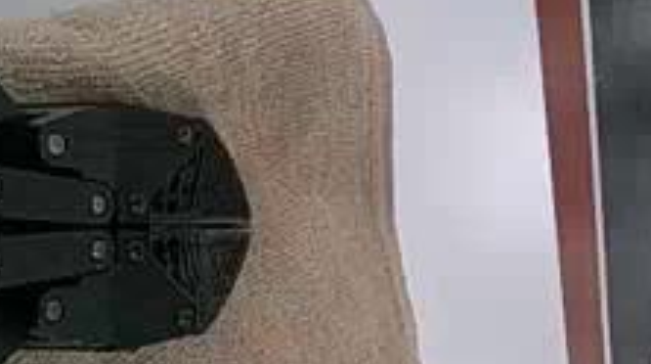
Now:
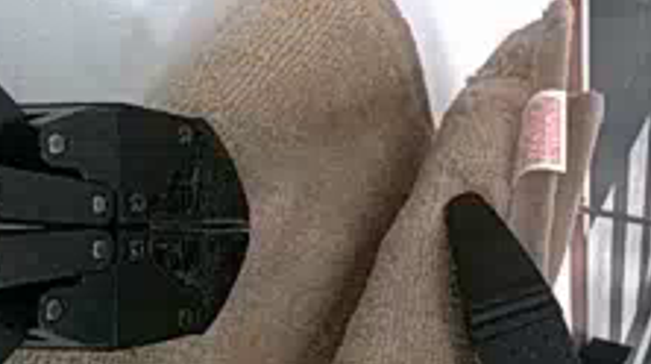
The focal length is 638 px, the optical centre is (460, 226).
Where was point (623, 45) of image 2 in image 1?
[638, 255]
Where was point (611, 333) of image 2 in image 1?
out of view
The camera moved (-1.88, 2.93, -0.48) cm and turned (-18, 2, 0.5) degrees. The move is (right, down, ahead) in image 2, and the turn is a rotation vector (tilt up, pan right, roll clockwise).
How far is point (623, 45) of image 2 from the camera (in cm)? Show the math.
Same point in image 1: (638, 255)
Lens distortion: small
Corrected for the turn = (638, 255) rotated by (18, -2, -0.5) degrees = (619, 49)
Shift in x = 619 - 623 = -4 px, too small to triangulate
Depth ≈ 386.2 cm
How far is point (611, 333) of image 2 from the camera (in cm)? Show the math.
Same point in image 1: out of view, so can't triangulate
Depth ≈ 530.5 cm
